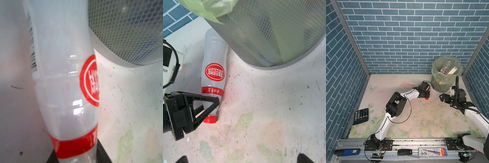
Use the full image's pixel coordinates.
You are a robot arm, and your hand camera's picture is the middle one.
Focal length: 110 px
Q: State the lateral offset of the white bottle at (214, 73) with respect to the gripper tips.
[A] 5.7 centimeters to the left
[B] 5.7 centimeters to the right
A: [A] 5.7 centimeters to the left
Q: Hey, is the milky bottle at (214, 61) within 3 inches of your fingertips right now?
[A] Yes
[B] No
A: [B] No
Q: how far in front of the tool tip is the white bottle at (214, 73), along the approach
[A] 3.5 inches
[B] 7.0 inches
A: [B] 7.0 inches
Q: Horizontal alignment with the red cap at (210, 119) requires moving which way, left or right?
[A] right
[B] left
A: [B] left
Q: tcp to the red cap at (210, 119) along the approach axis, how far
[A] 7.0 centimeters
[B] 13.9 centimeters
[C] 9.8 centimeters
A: [B] 13.9 centimeters
